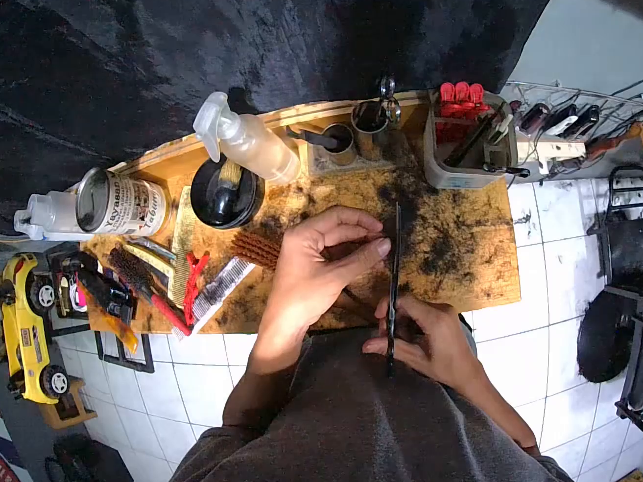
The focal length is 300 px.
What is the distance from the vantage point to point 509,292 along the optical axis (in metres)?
0.335

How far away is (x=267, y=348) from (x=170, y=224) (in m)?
0.291

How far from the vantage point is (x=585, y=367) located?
3.230 feet

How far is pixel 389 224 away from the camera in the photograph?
14.73 inches

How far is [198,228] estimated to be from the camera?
424 mm

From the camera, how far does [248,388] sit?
0.947 ft

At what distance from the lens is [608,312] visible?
958 mm

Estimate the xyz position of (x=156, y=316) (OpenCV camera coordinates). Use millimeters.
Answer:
(-277, 121, 434)

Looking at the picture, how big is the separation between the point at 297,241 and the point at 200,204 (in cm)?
20.0

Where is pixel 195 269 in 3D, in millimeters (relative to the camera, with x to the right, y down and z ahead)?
(-183, 40, 409)

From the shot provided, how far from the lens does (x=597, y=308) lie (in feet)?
3.253

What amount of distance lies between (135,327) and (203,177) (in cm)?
29.8

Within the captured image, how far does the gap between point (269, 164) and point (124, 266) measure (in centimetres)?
32.2

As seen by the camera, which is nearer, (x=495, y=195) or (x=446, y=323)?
(x=446, y=323)

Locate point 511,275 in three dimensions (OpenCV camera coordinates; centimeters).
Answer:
(24.7, 4.5, 33.5)

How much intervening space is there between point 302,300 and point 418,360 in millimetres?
132

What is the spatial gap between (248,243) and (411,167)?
0.228 m

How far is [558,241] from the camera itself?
1090 mm

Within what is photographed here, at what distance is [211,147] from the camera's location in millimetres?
236
